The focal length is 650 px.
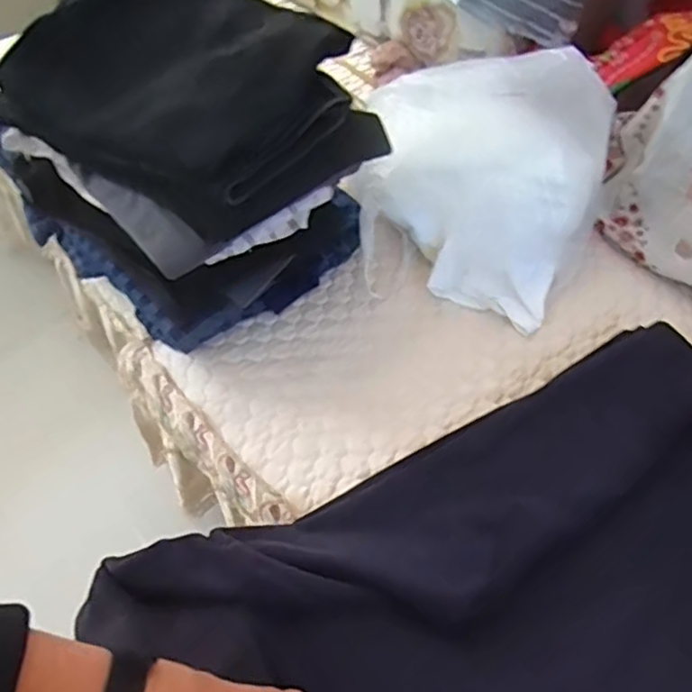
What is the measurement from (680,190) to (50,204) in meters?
0.718

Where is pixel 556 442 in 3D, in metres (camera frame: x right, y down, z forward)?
(0.206, 0.095, 0.633)

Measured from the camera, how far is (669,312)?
0.760 metres

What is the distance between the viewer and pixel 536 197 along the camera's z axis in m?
0.714

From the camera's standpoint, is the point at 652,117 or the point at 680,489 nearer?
the point at 680,489

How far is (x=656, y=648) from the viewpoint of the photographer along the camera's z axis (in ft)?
1.718

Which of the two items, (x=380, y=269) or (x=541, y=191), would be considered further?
(x=380, y=269)

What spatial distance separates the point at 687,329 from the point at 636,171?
0.209 metres

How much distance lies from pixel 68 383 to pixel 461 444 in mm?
1025

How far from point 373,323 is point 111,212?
308 mm

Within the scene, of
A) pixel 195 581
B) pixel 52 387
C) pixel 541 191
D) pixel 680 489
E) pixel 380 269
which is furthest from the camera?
pixel 52 387

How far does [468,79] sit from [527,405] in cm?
37.9

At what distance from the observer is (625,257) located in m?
0.807

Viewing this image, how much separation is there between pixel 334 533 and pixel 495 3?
72.5 centimetres

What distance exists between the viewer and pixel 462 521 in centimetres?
58.2

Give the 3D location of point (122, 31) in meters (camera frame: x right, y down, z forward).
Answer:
(-0.221, -0.311, 0.640)

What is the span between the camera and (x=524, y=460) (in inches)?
24.50

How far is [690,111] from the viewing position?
0.713 metres

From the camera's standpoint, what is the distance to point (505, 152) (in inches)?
27.88

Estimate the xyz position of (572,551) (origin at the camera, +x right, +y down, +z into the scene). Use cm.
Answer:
(20.3, 18.5, 57.9)

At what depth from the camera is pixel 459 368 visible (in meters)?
0.716

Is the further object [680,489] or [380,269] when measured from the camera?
[380,269]

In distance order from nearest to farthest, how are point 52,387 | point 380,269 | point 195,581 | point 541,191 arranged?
point 195,581
point 541,191
point 380,269
point 52,387
